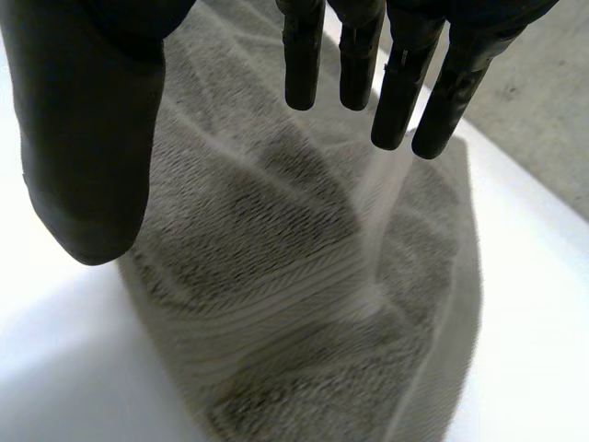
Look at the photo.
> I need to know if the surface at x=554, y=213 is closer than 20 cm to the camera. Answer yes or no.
no
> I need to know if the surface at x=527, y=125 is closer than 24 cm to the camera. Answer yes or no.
no
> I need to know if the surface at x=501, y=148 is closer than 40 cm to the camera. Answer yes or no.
no
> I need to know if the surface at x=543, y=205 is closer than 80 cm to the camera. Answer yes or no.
yes
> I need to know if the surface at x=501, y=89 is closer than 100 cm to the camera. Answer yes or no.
yes
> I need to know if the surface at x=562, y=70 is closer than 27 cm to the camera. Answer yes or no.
no
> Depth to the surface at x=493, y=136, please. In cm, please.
approximately 60.6 cm
